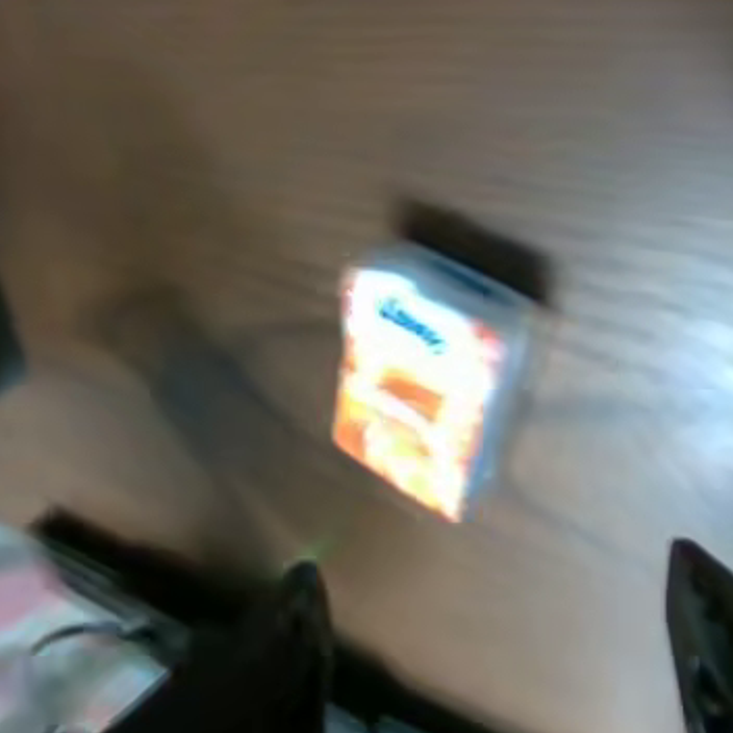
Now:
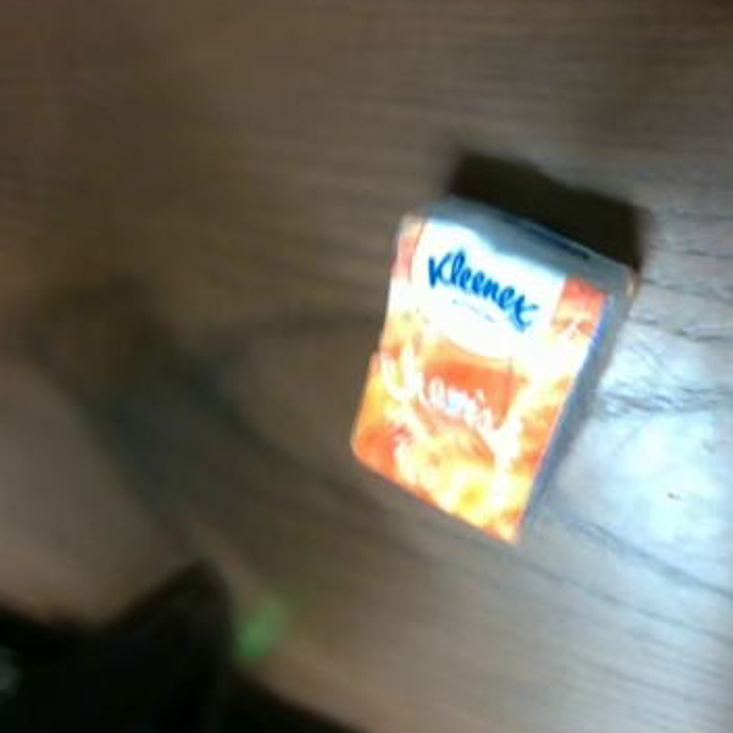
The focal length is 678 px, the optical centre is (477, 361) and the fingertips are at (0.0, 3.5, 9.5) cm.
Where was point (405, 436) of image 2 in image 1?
[368, 433]
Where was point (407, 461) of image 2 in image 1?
[372, 452]
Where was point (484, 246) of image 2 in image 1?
[413, 292]
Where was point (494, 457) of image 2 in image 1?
[433, 455]
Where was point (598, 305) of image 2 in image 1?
[502, 343]
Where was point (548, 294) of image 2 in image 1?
[462, 334]
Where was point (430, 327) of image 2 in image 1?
[377, 352]
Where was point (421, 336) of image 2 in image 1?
[372, 357]
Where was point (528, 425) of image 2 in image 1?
[456, 436]
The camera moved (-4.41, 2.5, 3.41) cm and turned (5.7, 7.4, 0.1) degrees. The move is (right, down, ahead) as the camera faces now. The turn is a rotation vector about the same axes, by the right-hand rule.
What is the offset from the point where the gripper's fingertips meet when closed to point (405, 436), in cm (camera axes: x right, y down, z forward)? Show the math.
Match in image 1: (368, 433)
Lens distortion: small
Without the rotation = (368, 433) rotated by (-5.7, -7.4, -0.1) degrees = (273, 506)
Shift in x = 273 − 405 = -132 px
Pixels from centre = 273 − 477 = -204 px
Depth = (focal length × move right − pixels from centre × move ahead) ÷ shift = (678 × (-4.41) − (-204) × 3.41) ÷ (-132) = (-2989.98 − (-695.64)) ÷ (-132) = -2294.34 ÷ (-132) = 17.4 cm
Right of the camera = (x − centre x) × depth ÷ focal length = (405 − 477) × 17.4 ÷ 678 = -1.8 cm
Down from the camera = (y − centre y) × depth ÷ focal length = (436 − 361) × 17.4 ÷ 678 = 1.9 cm
From the fingertips = (right, down, depth) − fingertips = (-1.8, 1.9, 17.4) − (0.0, 3.5, 9.5) = (-1.8, -1.6, 7.9) cm
Would closing now pinch that exact spot? no
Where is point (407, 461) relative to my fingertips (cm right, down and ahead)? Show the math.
Match in image 1: (372, 452)
Lens distortion: small
Without the rotation = (372, 452) rotated by (-5.7, -7.4, -0.1) degrees = (277, 526)
Shift in x = 277 − 407 = -130 px
Pixels from centre = 277 − 477 = -200 px
Depth = (focal length × move right − pixels from centre × move ahead) ÷ shift = (678 × (-4.41) − (-200) × 3.41) ÷ (-130) = (-2989.98 − (-682)) ÷ (-130) = -2307.98 ÷ (-130) = 17.8 cm
Right of the camera = (x − centre x) × depth ÷ focal length = (407 − 477) × 17.8 ÷ 678 = -1.8 cm
Down from the camera = (y − centre y) × depth ÷ focal length = (461 − 361) × 17.8 ÷ 678 = 2.6 cm
From the fingertips = (right, down, depth) − fingertips = (-1.8, 2.6, 17.8) − (0.0, 3.5, 9.5) = (-1.8, -0.9, 8.3) cm
Would closing now pinch that exact spot? no
